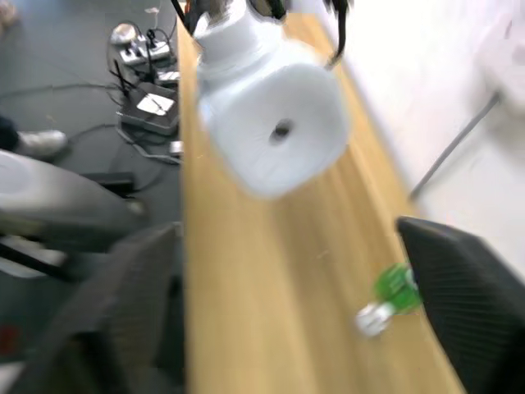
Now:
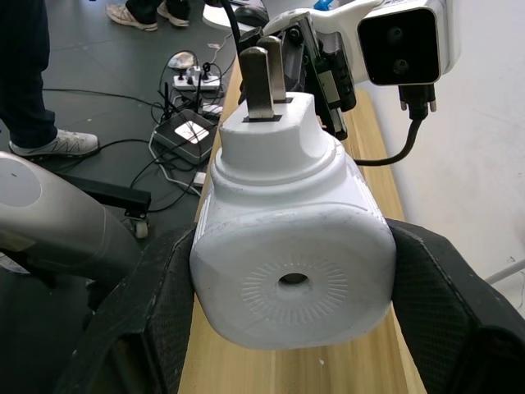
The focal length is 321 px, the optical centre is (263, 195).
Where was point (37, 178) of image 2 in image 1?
[24, 165]
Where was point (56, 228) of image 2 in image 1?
[57, 207]
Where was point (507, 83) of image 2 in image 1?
out of view
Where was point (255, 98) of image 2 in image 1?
moved
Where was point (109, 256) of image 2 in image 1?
[114, 224]
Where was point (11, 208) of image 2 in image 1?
[11, 196]
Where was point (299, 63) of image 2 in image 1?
out of view
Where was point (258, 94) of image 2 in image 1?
moved
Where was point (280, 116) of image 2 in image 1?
moved
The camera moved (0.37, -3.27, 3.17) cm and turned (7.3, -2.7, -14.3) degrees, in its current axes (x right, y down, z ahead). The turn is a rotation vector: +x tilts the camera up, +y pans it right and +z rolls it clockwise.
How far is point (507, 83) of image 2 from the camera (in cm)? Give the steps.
In image 1: out of view, so can't triangulate
Depth ≈ 41.0 cm
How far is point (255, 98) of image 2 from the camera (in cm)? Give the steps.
In image 1: it moved, so can't triangulate
Depth ≈ 8.2 cm
